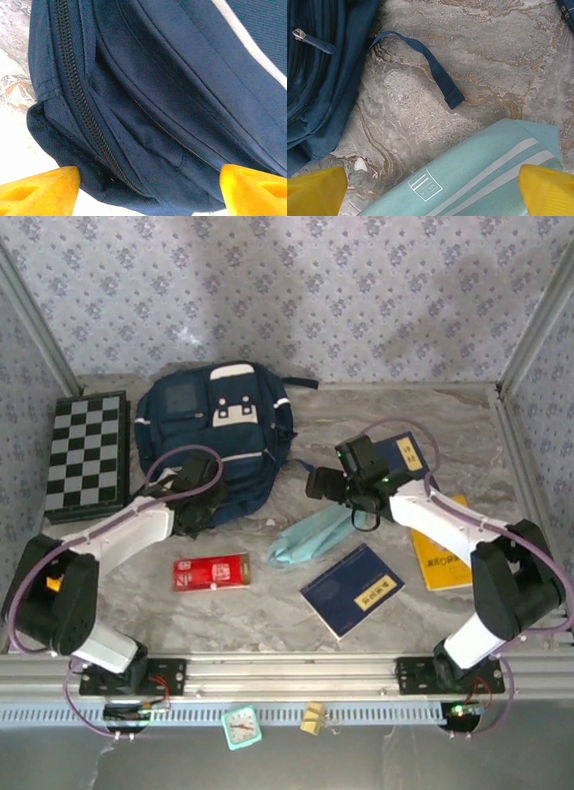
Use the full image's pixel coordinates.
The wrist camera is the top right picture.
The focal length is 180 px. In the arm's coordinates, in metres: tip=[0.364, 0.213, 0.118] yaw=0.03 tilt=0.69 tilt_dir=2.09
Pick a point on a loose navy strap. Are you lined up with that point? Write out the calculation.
Loose navy strap: pixel (435, 72)
Spot straight below the gripper: (459, 158)
Error right in the image ≈ -0.032 m
Error up in the image ≈ 0.091 m
Image right, in the arm's axes = (cos(yaw), sin(yaw)) = (cos(0.03), sin(0.03)) = (1.000, 0.030)
Image up, in the arm's axes = (-sin(yaw), cos(yaw)) = (-0.030, 1.000)
Move = error right × image right + error up × image up = -0.032 × (1.000, 0.030) + 0.091 × (-0.030, 1.000) = (-0.035, 0.090) m
New position = tip + move = (0.364, 0.213) + (-0.035, 0.090) = (0.329, 0.303) m
Length of the move = √((-0.035)² + 0.090²) = 0.097 m
Lined up (within 0.02 m)? 0.097 ≥ 0.02, so no
